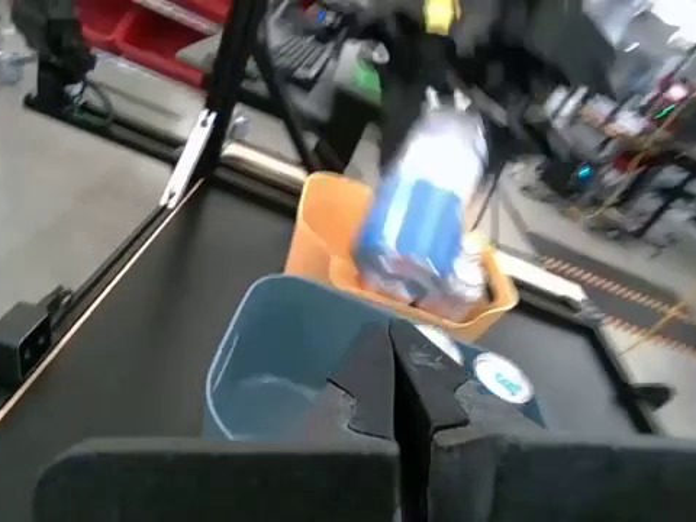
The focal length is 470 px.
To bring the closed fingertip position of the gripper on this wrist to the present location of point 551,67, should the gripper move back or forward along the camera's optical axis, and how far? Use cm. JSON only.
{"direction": "forward", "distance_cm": 20.1}

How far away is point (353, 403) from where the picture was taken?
0.219 feet

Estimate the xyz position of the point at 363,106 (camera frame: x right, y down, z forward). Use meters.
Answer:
(0.032, -0.340, 1.042)

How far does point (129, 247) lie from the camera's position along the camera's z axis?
552 mm

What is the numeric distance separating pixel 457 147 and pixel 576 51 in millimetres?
84

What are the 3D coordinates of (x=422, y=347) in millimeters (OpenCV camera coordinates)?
(14, 16, 90)

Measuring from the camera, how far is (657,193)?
4.52 m

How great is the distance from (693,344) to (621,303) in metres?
0.54

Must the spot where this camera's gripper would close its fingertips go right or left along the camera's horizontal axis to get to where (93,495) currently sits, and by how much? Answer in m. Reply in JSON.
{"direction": "left", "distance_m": 0.026}

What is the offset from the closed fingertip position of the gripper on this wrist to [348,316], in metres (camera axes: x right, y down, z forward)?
(-0.007, 0.032, 0.325)

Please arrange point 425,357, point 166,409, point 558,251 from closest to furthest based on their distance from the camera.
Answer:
point 425,357 < point 166,409 < point 558,251

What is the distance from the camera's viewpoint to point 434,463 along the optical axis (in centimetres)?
6.6

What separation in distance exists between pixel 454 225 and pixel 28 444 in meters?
0.34

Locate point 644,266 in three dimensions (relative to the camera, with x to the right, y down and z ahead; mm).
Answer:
(2607, 45, 4210)

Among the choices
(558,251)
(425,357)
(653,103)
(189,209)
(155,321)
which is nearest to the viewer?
(425,357)

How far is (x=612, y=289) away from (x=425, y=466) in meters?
3.96

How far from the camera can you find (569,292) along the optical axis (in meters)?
0.93

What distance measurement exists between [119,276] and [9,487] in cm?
24.1

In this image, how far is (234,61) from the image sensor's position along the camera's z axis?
639 millimetres

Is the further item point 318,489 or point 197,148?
point 197,148

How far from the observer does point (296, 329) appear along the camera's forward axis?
44.0 centimetres

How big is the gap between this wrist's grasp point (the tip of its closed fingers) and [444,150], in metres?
0.22

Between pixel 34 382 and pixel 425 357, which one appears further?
pixel 34 382

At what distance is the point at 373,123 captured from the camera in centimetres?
107.5

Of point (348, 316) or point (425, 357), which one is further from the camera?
point (348, 316)

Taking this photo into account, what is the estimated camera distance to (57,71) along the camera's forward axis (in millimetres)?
676

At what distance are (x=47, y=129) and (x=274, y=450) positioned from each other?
9.564ft
